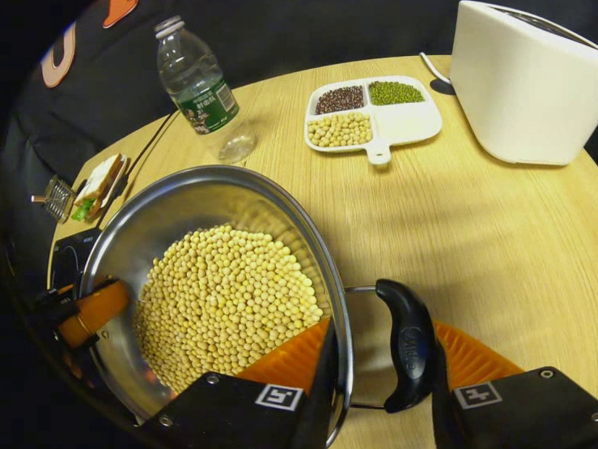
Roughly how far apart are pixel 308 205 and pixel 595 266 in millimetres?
283

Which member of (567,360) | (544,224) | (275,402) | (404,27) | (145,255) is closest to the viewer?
(275,402)

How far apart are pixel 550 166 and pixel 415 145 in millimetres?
160

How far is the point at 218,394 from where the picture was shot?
0.07m

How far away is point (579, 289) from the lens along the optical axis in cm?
11.9

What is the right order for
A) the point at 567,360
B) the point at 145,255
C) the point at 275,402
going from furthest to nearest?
the point at 145,255
the point at 567,360
the point at 275,402

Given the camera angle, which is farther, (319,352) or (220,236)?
(220,236)

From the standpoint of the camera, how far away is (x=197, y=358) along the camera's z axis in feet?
0.63

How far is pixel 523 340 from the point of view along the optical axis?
0.414 ft

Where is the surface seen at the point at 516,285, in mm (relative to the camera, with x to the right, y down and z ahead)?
(162, 54, 148)

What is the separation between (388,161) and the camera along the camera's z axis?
0.762 ft

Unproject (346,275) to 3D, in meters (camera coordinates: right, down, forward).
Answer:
(0.036, 0.044, 0.203)

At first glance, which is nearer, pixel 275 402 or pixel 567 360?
pixel 275 402

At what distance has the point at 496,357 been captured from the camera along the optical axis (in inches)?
3.04

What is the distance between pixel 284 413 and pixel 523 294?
192mm

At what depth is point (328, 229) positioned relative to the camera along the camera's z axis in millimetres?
228

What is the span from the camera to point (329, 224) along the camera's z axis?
0.23 m

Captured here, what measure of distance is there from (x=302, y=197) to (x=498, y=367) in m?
0.22

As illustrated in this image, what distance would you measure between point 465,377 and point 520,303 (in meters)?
0.12

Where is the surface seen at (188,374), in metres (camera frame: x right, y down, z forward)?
(-0.110, 0.143, 0.184)

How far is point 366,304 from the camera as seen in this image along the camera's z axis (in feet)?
0.61

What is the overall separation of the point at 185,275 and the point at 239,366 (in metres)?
0.11

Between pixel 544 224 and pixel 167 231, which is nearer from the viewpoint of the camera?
pixel 544 224
